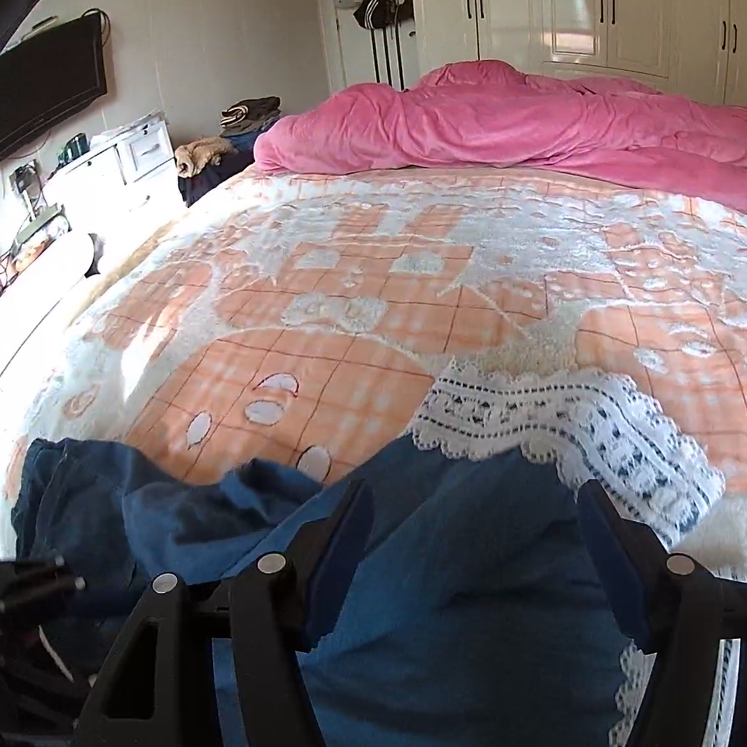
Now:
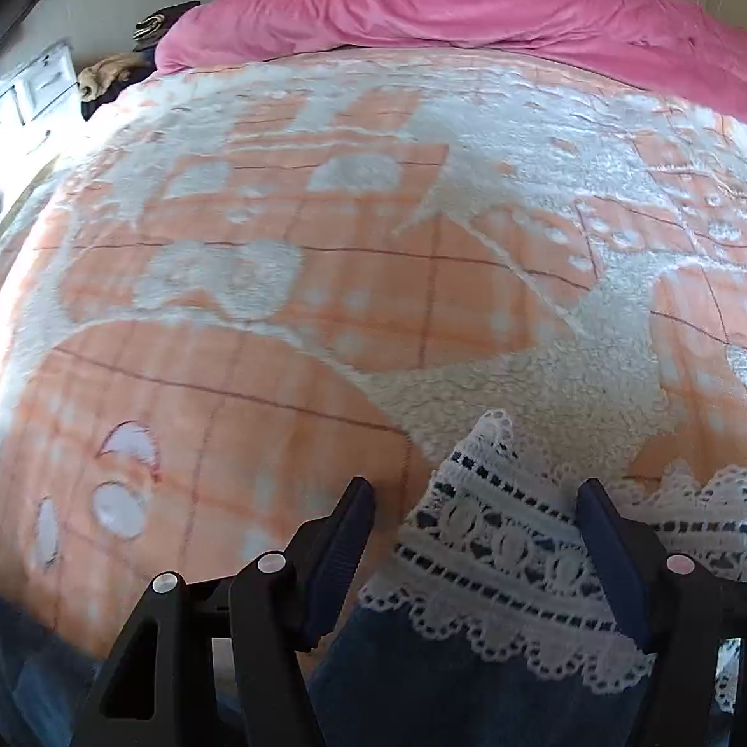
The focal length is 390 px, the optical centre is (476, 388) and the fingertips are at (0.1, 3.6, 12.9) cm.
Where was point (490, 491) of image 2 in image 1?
[455, 388]
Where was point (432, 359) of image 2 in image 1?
[450, 349]
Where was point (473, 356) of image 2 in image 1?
[470, 348]
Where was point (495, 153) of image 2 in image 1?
[502, 250]
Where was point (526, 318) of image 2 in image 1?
[501, 332]
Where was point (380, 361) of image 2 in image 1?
[425, 349]
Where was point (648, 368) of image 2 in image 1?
[568, 354]
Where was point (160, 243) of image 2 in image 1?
[296, 292]
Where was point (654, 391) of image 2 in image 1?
[569, 364]
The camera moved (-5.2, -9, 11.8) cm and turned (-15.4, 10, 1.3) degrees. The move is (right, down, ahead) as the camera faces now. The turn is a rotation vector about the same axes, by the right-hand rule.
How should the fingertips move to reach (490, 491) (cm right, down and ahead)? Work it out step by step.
Match in image 1: (455, 388)
Lens distortion: small
Corrected for the turn = (455, 388) rotated by (15.4, -10, -1.3) degrees = (382, 280)
Shift in y = 280 - 491 = -211 px
Pixels from centre = 280 - 388 = -108 px
Depth = (focal length × move down - pixels from centre × move ahead) / shift = (390 × (-9) - (-108) × 11.8) / (-211) = (-3510 - (-1274.4)) / (-211) = -2235.6 / (-211) = 10.6 cm
Right of the camera = (x - centre x) × depth / focal length = (490 - 476) × 10.6 / 390 = 0.4 cm
Down from the camera = (y - centre y) × depth / focal length = (491 - 388) × 10.6 / 390 = 2.8 cm
Offset = (right, down, depth) - fingertips = (0.4, 2.8, 10.6) - (0.1, 3.6, 12.9) = (0.3, -0.8, -2.3) cm
Between the fingers? maybe
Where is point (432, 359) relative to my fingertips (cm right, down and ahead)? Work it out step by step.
Match in image 1: (450, 349)
Lens distortion: small
Corrected for the turn = (450, 349) rotated by (15.4, -10, -1.3) degrees = (373, 236)
Shift in y = 236 - 359 = -123 px
Pixels from centre = 236 - 388 = -152 px
Depth = (focal length × move down - pixels from centre × move ahead) / shift = (390 × (-9) - (-152) × 11.8) / (-123) = (-3510 - (-1793.6)) / (-123) = -1716.4 / (-123) = 14.0 cm
Right of the camera = (x - centre x) × depth / focal length = (432 - 476) × 14.0 / 390 = -1.6 cm
Down from the camera = (y - centre y) × depth / focal length = (359 - 388) × 14.0 / 390 = -1.0 cm
Offset = (right, down, depth) - fingertips = (-1.6, -1.0, 14.0) - (0.1, 3.6, 12.9) = (-1.7, -4.6, 1.1) cm
Between the fingers? no
